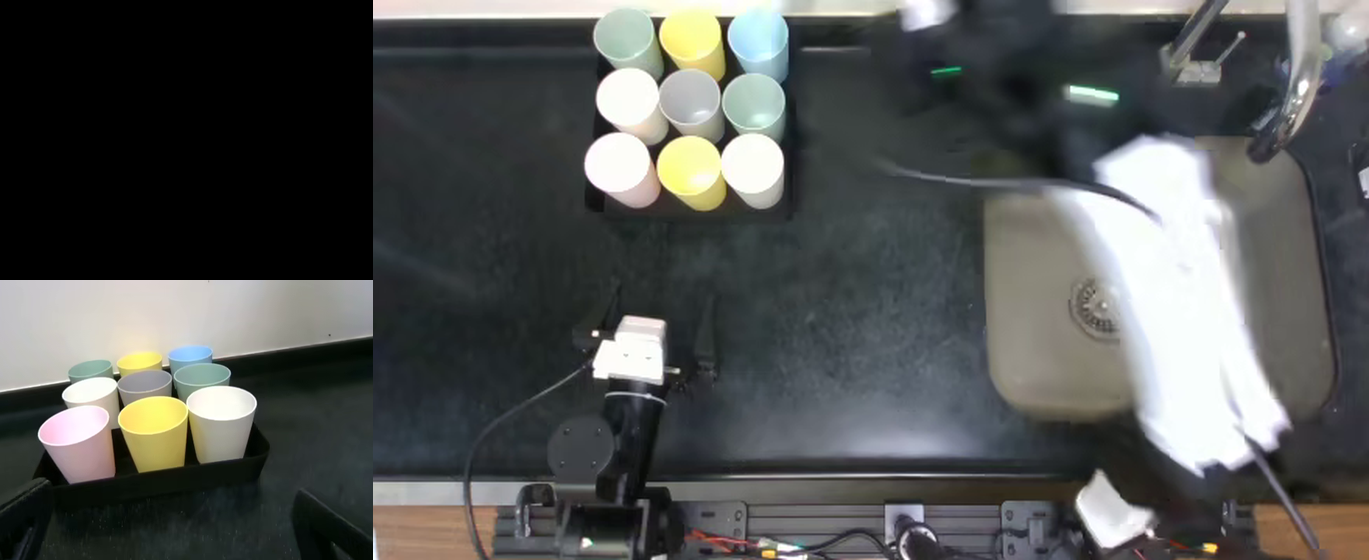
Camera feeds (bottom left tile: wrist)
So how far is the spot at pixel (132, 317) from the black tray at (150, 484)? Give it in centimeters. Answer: That's roughly 29.5 centimeters.
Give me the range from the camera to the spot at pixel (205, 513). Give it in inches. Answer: Roughly 10.2 inches from the viewpoint.
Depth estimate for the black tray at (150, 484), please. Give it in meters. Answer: 0.263 meters, roughly.
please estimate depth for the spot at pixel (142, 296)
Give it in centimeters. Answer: About 41.0 centimeters from the camera.
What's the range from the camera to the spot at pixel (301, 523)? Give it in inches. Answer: Its depth is about 3.5 inches.
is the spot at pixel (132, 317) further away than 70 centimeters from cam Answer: no
